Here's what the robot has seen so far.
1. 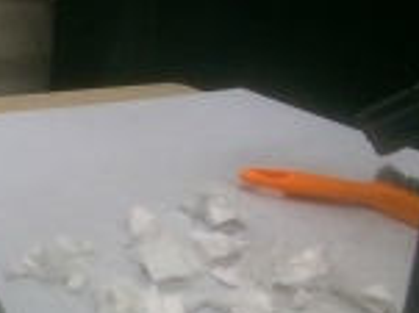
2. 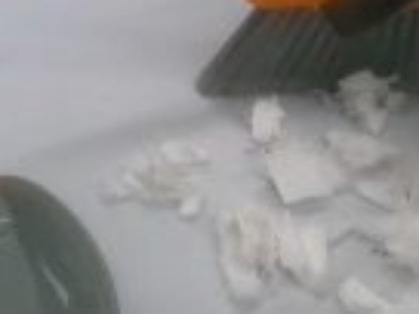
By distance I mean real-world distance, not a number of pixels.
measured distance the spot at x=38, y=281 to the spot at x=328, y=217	0.13 m.
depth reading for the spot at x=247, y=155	0.32 m.
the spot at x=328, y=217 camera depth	0.30 m.
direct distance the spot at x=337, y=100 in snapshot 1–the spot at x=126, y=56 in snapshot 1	0.62 m.
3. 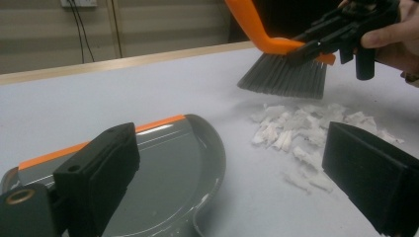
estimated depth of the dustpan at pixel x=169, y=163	0.22 m.
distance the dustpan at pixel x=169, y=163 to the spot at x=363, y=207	0.18 m.
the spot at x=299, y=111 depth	0.32 m.
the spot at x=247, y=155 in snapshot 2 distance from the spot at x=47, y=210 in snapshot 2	0.12 m.
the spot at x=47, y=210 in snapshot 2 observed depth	0.24 m.
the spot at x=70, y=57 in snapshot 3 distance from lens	1.24 m.
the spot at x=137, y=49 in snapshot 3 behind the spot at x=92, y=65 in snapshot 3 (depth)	1.02 m.
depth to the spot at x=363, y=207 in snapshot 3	0.07 m.
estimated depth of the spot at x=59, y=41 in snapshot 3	1.17 m.
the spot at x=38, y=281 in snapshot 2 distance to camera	0.23 m.
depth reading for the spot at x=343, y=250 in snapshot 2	0.28 m.
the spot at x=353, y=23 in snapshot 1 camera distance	1.21 m.
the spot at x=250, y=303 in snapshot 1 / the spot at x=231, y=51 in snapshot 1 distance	1.15 m.
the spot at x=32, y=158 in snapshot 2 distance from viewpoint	0.29 m.
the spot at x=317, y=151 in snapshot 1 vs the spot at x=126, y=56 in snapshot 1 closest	The spot at x=317, y=151 in snapshot 1.
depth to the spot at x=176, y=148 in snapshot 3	0.24 m.
